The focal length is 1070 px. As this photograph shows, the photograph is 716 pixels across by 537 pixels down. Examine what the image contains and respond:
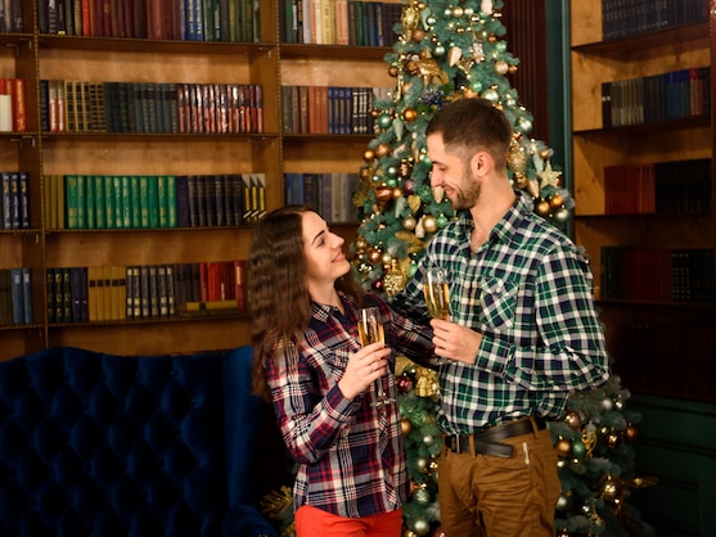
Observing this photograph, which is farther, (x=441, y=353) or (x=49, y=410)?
(x=49, y=410)

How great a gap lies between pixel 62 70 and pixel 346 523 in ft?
11.2

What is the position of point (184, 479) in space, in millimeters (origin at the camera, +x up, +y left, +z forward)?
(-590, 484, 2985)

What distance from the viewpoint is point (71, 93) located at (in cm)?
473

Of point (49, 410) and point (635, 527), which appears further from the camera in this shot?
point (635, 527)

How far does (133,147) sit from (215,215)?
0.52 metres

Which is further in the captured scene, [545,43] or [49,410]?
[545,43]

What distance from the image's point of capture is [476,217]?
2.41 meters

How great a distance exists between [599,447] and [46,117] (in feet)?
8.94

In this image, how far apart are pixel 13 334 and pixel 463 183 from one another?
3.14 meters

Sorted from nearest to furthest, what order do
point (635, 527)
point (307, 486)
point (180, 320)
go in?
point (307, 486) < point (635, 527) < point (180, 320)

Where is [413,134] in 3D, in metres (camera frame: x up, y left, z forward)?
(0.47, -0.19, 3.73)

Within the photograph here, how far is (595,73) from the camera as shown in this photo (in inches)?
202

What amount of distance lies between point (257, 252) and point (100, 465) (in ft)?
3.60

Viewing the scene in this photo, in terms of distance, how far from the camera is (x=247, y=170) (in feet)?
17.4

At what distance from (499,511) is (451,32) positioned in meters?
1.96

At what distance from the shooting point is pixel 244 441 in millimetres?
2942

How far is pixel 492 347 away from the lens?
222 cm

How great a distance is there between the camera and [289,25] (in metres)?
5.07

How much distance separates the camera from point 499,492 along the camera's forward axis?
7.69ft

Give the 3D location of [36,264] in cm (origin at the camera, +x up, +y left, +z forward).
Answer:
(2, 142, 473)

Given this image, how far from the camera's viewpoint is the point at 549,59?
16.6ft

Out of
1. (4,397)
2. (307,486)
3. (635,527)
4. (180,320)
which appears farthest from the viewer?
(180,320)
